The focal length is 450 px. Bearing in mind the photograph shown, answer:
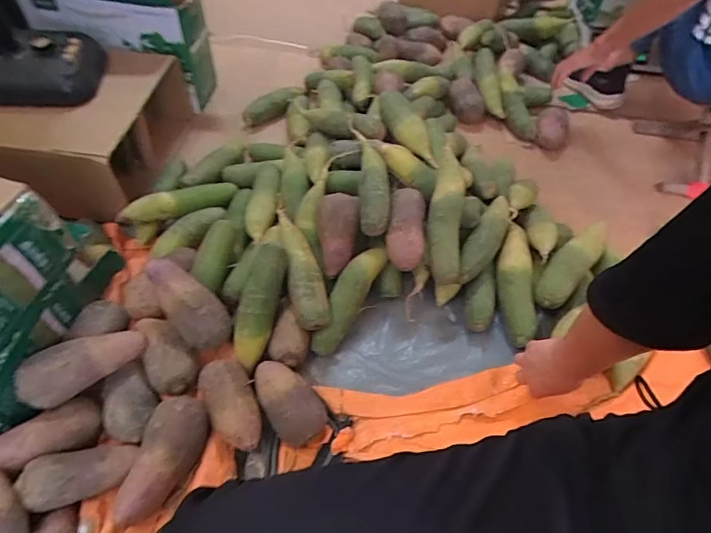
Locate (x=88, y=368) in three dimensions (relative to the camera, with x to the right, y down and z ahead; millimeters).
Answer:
(-371, 141, 630)

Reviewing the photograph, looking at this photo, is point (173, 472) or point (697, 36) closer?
point (173, 472)

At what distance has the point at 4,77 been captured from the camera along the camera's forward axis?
84.4 cm

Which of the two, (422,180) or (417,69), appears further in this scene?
(417,69)

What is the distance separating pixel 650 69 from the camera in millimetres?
1289

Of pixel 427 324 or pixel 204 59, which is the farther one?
pixel 204 59

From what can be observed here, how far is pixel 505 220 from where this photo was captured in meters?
0.825

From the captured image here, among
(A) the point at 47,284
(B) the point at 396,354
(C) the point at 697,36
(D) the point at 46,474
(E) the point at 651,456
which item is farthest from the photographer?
(C) the point at 697,36

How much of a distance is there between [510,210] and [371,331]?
349 mm

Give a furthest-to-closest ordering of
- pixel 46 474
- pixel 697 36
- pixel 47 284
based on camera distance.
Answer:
pixel 697 36 → pixel 47 284 → pixel 46 474

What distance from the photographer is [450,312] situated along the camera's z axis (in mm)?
833

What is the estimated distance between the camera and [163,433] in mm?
597

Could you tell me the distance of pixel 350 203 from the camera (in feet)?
2.591

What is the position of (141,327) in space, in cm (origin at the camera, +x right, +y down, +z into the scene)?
(-34.3, 9.8, 72.8)

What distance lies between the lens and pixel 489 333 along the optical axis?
0.796m

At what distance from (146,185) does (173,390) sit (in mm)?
551

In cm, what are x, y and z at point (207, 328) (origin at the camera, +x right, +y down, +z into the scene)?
(-22.7, 9.5, 69.6)

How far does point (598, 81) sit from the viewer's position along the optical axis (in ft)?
3.965

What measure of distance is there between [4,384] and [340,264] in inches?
19.57

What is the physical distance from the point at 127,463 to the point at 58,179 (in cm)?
54.2

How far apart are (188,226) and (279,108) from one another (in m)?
0.434

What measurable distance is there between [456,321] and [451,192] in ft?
0.759

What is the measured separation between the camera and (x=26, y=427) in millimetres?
602
